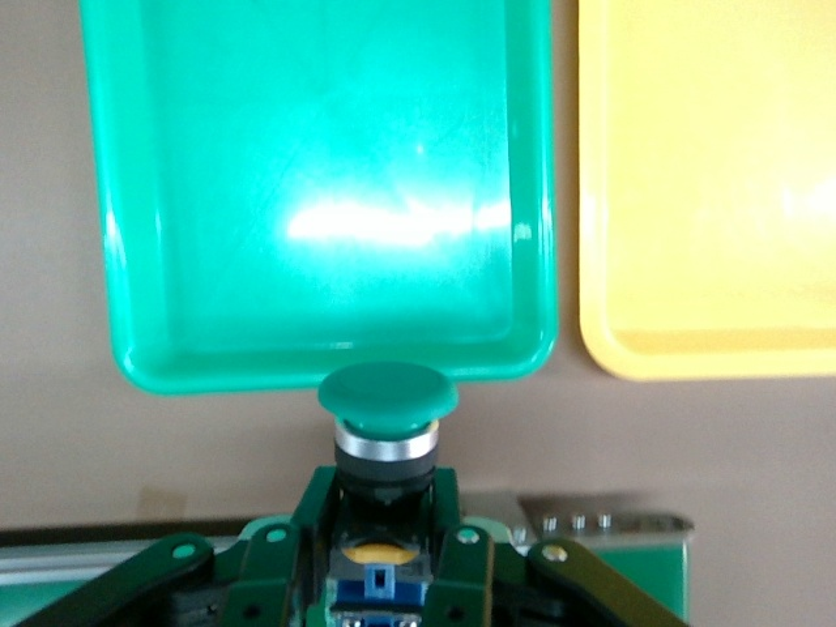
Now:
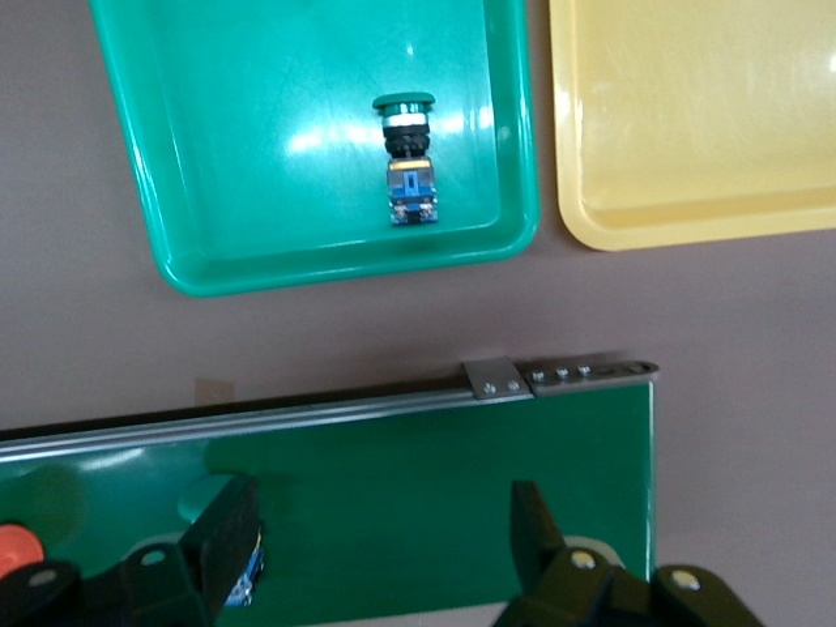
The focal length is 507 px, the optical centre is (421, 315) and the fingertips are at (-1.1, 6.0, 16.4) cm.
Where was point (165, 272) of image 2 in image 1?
[123, 362]
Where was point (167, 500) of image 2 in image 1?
out of view
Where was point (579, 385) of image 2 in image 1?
[598, 543]
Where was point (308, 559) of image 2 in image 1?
out of view
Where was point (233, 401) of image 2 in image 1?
[181, 517]
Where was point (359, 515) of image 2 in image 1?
out of view
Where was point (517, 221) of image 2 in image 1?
[532, 338]
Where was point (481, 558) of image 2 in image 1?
out of view
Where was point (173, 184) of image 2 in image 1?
[148, 265]
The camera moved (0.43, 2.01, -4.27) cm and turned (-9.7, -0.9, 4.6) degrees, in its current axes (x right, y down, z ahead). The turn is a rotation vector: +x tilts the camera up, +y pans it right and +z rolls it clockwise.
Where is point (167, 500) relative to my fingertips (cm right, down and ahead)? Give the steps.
Match in image 1: out of view, so can't triangulate
Depth ≈ 31.9 cm
Right of the camera ≈ -16.1 cm
Down from the camera ≈ 11.8 cm
Offset = (right, down, depth) - fingertips = (-16.1, 11.8, 31.9) - (-1.1, 6.0, 16.4) = (-15.0, 5.8, 15.5) cm
If I closed now, would that point be between the fingertips? no
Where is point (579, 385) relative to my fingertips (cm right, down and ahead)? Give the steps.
Match in image 1: (598, 543)
Lens distortion: small
With the camera's turn undone = (598, 543) rotated by (9.7, 0.9, -4.6) degrees = (610, 433)
Shift in y = 433 - 385 = 48 px
Pixels from centre = 433 - 315 = 118 px
Depth = (focal length * move down - pixels from centre * move ahead) / shift = (507 * 2.01 - 118 * (-4.27)) / 48 = (1019.07 - (-503.86)) / 48 = 1522.93 / 48 = 31.7 cm
Right of the camera = (x - centre x) * depth / focal length = (579 - 421) * 31.7 / 507 = 9.9 cm
Down from the camera = (y - centre y) * depth / focal length = (385 - 315) * 31.7 / 507 = 4.4 cm
Offset = (right, down, depth) - fingertips = (9.9, 4.4, 31.7) - (-1.1, 6.0, 16.4) = (11.0, -1.6, 15.3) cm
If I closed now, would that point be between the fingertips? no
